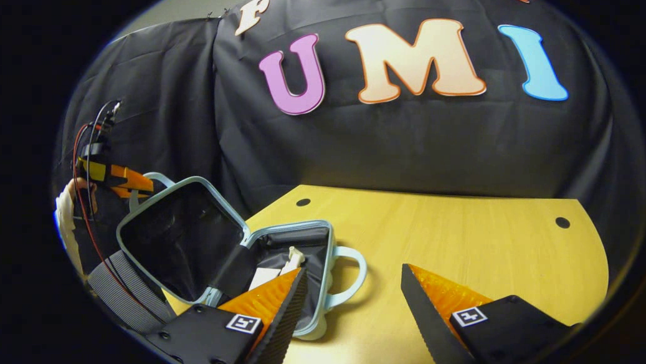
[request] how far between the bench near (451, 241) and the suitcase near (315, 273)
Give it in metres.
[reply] 0.336 metres.
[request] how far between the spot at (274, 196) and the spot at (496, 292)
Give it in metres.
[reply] 1.056 metres.
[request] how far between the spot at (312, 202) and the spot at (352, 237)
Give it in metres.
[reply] 0.306 metres.
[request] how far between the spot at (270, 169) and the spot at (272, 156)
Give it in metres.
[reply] 0.086 metres.
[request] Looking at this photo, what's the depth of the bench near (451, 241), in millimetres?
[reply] 398 millimetres.
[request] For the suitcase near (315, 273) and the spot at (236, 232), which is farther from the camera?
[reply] The spot at (236, 232).
